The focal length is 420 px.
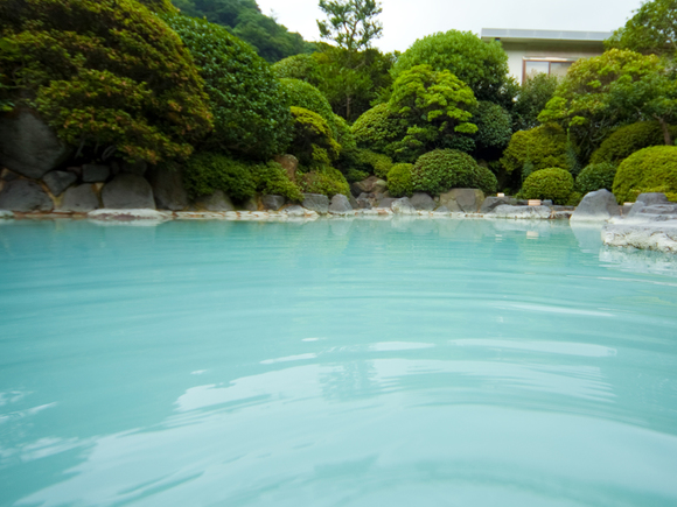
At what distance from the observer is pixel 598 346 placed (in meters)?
1.46

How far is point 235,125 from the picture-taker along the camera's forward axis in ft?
31.0

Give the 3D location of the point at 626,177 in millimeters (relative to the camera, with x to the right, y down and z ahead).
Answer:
(7518, -1982, 9950)

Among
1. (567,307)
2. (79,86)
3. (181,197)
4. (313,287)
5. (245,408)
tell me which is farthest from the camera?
(181,197)

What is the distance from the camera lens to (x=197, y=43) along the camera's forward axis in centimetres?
916

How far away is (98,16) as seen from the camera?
7626 millimetres

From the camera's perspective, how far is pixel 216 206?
32.5 feet

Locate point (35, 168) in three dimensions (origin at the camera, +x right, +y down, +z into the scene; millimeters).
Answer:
(-5026, -1456, 8235)

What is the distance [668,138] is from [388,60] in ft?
38.0

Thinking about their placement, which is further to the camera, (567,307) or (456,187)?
(456,187)

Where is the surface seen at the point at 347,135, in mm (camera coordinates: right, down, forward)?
(392, -3699, 13441)

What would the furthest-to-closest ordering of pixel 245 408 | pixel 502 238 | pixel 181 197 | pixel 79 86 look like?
pixel 181 197 → pixel 79 86 → pixel 502 238 → pixel 245 408

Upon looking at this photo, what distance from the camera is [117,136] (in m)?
7.99

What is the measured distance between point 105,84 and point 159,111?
3.09 feet

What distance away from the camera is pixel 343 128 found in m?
13.5

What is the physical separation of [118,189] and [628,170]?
11.6 metres

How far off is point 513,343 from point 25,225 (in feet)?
22.6

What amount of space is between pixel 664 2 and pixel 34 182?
59.0 ft

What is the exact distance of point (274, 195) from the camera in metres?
10.6

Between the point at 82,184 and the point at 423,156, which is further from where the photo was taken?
the point at 423,156

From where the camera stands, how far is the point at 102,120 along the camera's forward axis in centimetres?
765

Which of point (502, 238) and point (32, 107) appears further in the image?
point (32, 107)

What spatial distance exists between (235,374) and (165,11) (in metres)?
10.5
